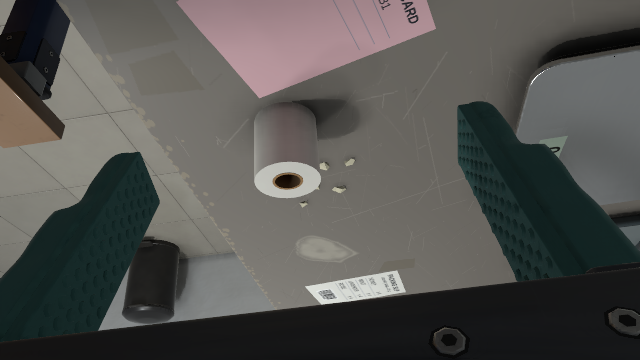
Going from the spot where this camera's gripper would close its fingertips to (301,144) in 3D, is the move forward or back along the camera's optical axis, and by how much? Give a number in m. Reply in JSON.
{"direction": "forward", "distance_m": 0.229}

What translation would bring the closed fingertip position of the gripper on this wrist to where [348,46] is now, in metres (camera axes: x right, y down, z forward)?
(0.027, -0.091, 0.204)

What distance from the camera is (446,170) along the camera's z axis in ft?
1.670

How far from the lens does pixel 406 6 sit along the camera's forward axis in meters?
0.330

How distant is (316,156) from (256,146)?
50mm

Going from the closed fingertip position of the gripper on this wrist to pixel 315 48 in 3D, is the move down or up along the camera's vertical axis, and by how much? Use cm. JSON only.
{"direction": "up", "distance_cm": 8.9}

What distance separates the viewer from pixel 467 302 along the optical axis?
0.063 metres

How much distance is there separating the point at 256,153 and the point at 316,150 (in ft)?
0.160

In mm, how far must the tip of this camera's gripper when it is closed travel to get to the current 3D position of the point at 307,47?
221

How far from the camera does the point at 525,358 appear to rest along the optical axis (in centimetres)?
5.5

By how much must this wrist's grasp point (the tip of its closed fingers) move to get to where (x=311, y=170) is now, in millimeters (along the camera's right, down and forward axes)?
(0, 0, 228)

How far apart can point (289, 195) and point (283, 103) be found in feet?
0.254

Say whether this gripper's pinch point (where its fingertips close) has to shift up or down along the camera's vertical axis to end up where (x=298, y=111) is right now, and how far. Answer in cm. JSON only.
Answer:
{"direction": "up", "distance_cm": 4.9}

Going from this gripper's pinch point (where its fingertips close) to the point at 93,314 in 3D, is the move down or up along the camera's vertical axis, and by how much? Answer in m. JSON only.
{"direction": "down", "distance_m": 0.040}

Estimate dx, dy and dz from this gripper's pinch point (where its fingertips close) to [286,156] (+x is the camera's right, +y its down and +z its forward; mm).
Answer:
(-20, -10, 218)

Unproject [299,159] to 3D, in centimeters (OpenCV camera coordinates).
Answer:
(-1.6, -1.6, 37.2)

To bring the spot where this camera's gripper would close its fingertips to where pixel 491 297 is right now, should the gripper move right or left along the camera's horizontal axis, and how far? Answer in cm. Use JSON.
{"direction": "right", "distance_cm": 2.9}

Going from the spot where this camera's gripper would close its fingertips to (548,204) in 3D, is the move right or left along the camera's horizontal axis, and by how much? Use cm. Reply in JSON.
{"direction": "right", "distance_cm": 5.2}

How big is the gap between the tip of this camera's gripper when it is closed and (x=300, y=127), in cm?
24.1

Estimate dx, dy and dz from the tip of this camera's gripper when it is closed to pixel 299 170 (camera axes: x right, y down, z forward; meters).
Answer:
(-0.010, 0.000, 0.227)
